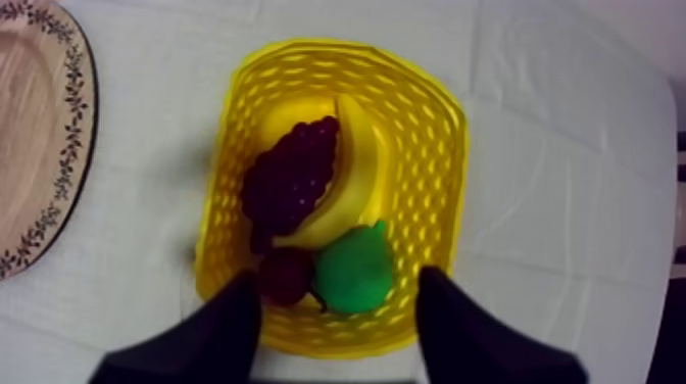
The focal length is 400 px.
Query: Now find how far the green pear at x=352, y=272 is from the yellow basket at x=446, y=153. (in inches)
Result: Approximately 4.7 in
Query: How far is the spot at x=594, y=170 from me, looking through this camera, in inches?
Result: Approximately 17.5 in
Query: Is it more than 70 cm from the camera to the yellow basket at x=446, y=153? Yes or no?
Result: No
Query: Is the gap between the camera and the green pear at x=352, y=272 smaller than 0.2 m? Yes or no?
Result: No
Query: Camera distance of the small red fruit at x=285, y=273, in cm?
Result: Approximately 30.3 cm
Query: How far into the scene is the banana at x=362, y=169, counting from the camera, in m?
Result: Approximately 0.344 m
